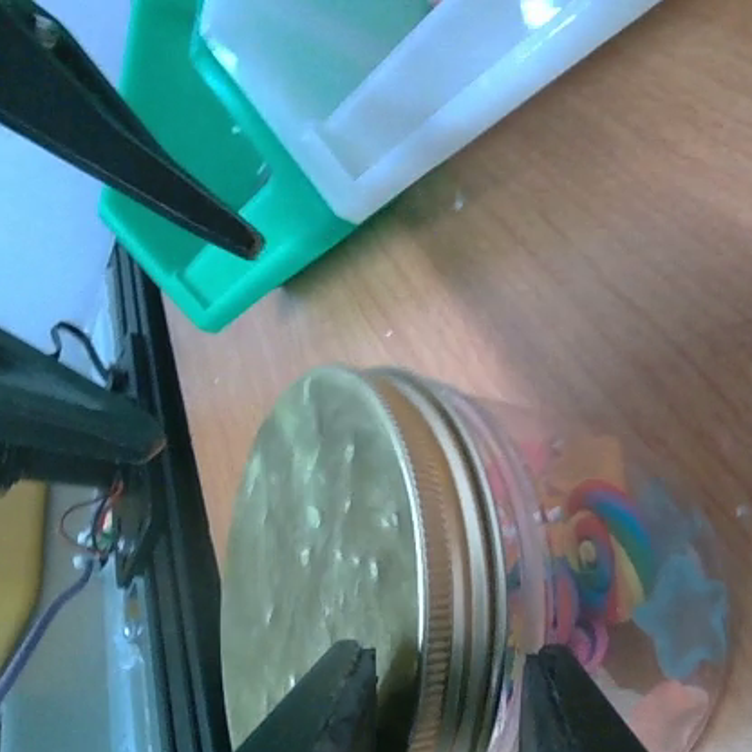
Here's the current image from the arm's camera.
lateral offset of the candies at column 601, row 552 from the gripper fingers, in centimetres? 2.3 right
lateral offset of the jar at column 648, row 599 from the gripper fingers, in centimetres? 3.2 right
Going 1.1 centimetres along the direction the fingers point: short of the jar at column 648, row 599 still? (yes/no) yes
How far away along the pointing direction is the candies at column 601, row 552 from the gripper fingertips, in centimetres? 2.3
